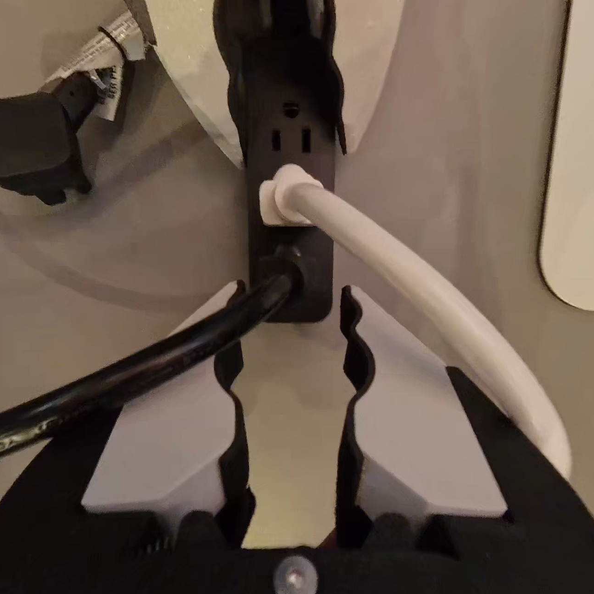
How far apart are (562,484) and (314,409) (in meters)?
0.143

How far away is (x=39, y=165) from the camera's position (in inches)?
5.77

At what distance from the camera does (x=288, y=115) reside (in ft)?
0.552

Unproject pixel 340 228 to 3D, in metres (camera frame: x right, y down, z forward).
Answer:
(0.010, -0.015, 0.088)

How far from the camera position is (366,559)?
4.9cm

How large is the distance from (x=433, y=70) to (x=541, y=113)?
5.6 cm

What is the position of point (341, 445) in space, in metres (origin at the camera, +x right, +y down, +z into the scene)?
(0.025, 0.081, 0.196)

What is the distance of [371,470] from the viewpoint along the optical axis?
0.219 feet

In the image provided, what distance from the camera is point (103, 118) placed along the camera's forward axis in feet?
0.614

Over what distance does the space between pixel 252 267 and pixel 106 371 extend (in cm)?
10.4

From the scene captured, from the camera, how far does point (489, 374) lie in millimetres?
79

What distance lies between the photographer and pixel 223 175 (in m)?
0.189

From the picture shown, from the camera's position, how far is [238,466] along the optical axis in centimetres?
7.1
